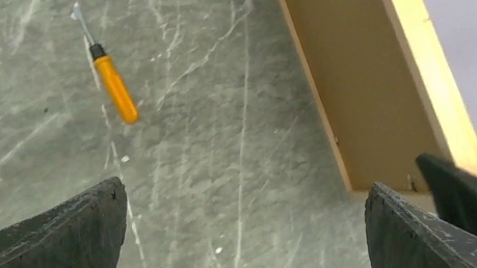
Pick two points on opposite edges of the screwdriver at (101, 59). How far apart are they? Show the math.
True size: about 13.9 cm
Edges: (73, 6), (134, 122)
Apparent size = sqrt((134 - 73)^2 + (122 - 6)^2) = 131 px
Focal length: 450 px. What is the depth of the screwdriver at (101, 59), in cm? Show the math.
Distance from the camera = focal length * true size / apparent size = 450 * 13.9 / 131 = 47.7 cm
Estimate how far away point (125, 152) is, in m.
0.466
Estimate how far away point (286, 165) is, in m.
0.581
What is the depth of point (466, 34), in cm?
81.0
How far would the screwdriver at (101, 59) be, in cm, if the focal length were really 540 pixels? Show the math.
Distance from the camera = focal length * true size / apparent size = 540 * 13.9 / 131 = 57.3 cm
